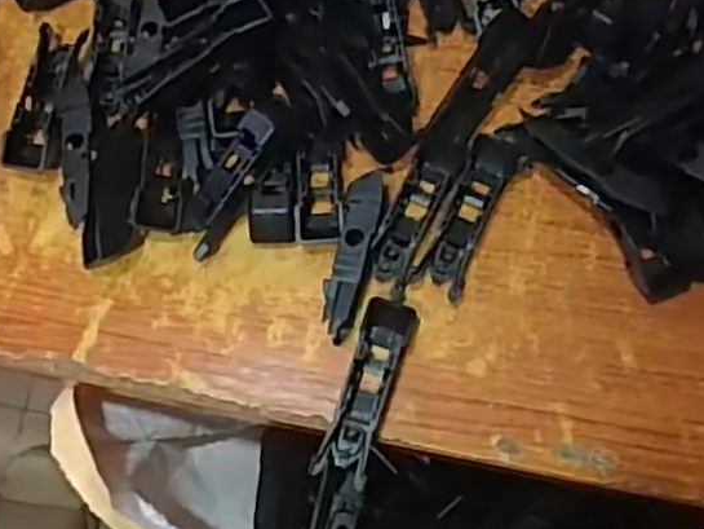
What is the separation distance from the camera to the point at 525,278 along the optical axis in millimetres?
325

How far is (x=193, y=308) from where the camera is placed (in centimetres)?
32.5

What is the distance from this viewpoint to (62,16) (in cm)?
36.4

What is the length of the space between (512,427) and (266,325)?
0.332 ft

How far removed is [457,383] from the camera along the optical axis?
1.030ft

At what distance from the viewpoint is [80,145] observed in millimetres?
328

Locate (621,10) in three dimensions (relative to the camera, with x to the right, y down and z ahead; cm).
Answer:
(11.2, -10.5, 34.0)

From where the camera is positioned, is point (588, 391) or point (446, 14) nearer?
point (588, 391)

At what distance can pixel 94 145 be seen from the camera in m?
0.329

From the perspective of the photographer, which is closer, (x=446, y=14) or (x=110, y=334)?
(x=110, y=334)

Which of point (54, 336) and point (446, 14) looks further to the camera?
point (446, 14)

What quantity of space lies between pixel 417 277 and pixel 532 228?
51mm

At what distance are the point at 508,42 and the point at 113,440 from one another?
24.6cm

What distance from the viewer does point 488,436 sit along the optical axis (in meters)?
0.307

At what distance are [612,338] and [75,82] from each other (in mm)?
239

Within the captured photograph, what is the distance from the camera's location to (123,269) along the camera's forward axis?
33.1 cm

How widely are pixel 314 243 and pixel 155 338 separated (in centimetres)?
7.3

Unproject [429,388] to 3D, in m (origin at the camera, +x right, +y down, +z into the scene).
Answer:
(0.030, 0.047, 0.314)

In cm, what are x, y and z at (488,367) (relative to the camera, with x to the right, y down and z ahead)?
(5.2, 4.0, 31.5)

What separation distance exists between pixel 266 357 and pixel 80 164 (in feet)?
0.348

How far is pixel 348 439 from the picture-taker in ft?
1.003
